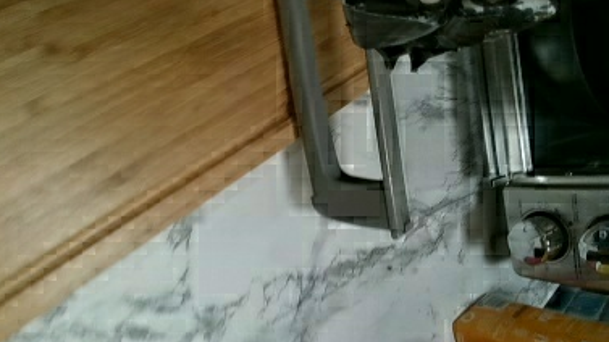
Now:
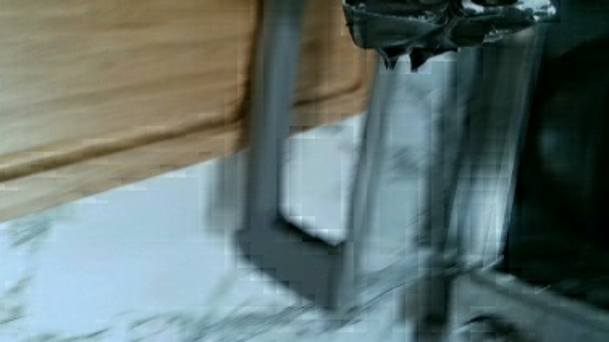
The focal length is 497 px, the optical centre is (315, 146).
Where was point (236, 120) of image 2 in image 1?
[288, 117]
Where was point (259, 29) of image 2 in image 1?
[285, 49]
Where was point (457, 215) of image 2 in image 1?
[490, 143]
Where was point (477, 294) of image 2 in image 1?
[522, 194]
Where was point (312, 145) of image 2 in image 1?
[353, 118]
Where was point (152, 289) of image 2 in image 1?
[271, 257]
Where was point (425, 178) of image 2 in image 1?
[452, 116]
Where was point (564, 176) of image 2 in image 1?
[561, 81]
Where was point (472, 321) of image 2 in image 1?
[524, 220]
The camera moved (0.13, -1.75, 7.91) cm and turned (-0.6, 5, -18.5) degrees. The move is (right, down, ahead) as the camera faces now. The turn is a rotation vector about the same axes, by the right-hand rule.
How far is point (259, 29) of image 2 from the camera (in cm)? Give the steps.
In image 1: (285, 49)
Lens distortion: small
With the camera's turn undone = (285, 49) rotated by (0.6, -5, 18.5) degrees = (275, 32)
Shift in x = 275 - 259 = 16 px
Pixels from centre = 275 - 315 = -40 px
Depth = (focal length * move right - pixels from centre * move ahead) / shift = (497 * 0.13 - (-40) * 7.91) / 16 = (64.61 - (-316.4)) / 16 = 381.01 / 16 = 23.8 cm
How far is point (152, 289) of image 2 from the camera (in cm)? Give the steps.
In image 1: (271, 257)
Lens distortion: small
With the camera's turn undone = (271, 257) rotated by (0.6, -5, 18.5) degrees = (195, 226)
Shift in y = 226 - 289 = -63 px
Pixels from centre = 226 - 146 = 80 px
Depth = (focal length * move down - pixels from centre * move ahead) / shift = (497 * (-1.75) - 80 * 7.91) / (-63) = (-869.75 - 632.8) / (-63) = -1502.55 / (-63) = 23.8 cm
